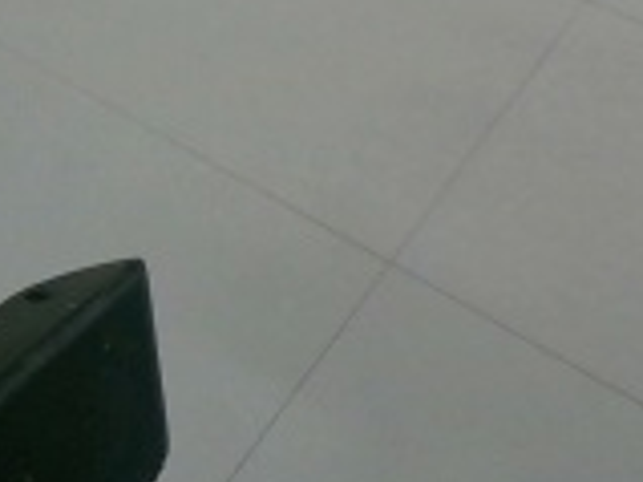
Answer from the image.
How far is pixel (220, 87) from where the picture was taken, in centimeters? 24.7 cm
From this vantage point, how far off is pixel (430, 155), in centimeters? 22.0 cm
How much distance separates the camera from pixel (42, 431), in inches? 2.9 in
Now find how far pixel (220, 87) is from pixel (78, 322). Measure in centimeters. 17.3 cm
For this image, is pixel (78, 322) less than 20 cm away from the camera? yes
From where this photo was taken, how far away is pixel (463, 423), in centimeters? 18.7 cm
